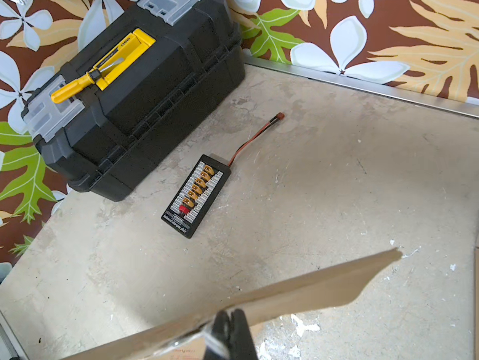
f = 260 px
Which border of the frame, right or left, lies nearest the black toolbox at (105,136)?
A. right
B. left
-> B
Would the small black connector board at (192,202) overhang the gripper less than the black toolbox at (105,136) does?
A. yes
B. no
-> A
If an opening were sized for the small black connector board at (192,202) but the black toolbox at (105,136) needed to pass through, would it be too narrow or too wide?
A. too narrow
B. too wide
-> A
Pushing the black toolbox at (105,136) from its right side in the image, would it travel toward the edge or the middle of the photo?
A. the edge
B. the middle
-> A
